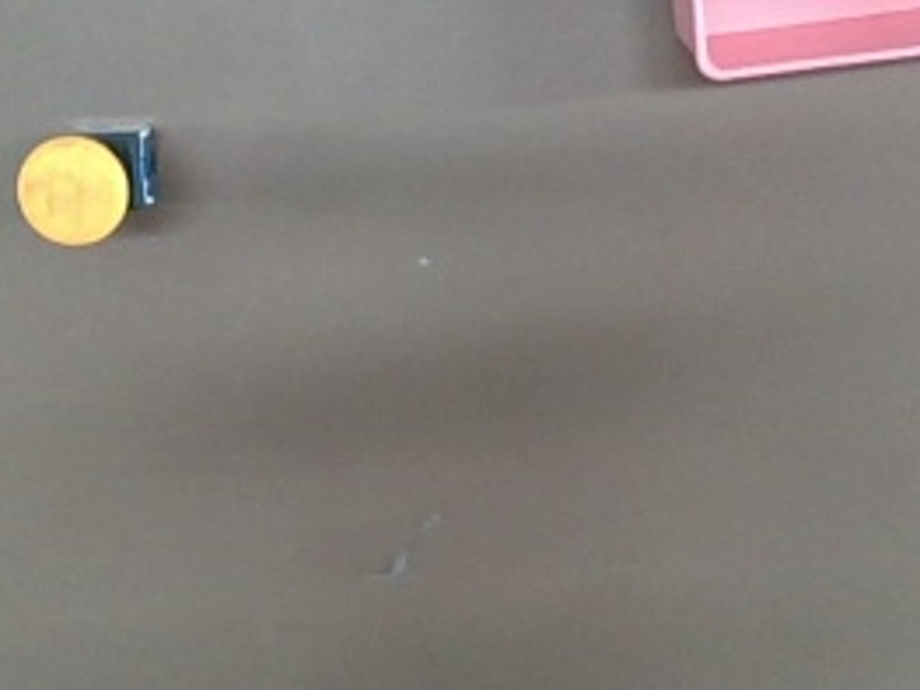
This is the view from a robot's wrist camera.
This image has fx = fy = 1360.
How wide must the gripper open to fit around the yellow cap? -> approximately 0.038 m
